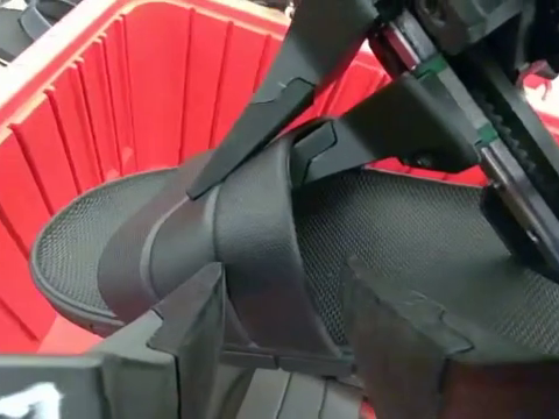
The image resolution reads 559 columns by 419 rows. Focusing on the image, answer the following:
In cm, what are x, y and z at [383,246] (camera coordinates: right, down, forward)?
(3.7, 1.3, 13.8)

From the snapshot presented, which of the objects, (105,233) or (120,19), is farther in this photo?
(120,19)

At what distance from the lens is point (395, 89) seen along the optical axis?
9.6 centimetres

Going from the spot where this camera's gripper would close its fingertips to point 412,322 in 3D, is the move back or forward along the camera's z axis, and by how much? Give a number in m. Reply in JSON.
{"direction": "back", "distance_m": 0.040}

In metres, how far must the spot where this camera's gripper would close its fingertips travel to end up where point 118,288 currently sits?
0.054

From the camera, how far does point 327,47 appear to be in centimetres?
9.7

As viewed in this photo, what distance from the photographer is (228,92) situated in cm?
31.0

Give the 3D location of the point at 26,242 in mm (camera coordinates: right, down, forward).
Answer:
(-163, 21, 226)

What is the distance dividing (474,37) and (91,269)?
131 millimetres

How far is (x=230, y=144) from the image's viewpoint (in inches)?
4.20

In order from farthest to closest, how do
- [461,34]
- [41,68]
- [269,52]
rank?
[269,52] → [41,68] → [461,34]

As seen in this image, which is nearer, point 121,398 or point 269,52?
point 121,398

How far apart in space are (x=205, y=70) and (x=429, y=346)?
28.4 cm

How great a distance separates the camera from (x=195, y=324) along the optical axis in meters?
0.067

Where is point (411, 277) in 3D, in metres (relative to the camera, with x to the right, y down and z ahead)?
(0.044, 0.023, 0.132)

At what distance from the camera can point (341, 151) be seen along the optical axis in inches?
4.38

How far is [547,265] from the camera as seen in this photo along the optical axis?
0.124 metres

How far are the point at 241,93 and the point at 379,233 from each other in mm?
209

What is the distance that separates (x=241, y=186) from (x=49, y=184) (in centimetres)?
19.2

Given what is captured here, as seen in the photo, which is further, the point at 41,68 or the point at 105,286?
the point at 41,68

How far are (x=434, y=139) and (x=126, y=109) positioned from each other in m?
0.276

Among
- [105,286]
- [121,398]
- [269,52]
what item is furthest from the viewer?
[269,52]

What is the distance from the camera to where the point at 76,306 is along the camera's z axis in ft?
0.395

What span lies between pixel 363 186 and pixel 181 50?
0.210m

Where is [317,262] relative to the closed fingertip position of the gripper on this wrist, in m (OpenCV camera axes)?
(0.013, -0.001, 0.020)

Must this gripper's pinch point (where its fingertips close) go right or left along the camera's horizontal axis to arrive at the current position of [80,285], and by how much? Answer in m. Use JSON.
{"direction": "left", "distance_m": 0.069}

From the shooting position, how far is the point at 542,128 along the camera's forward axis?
0.343 ft
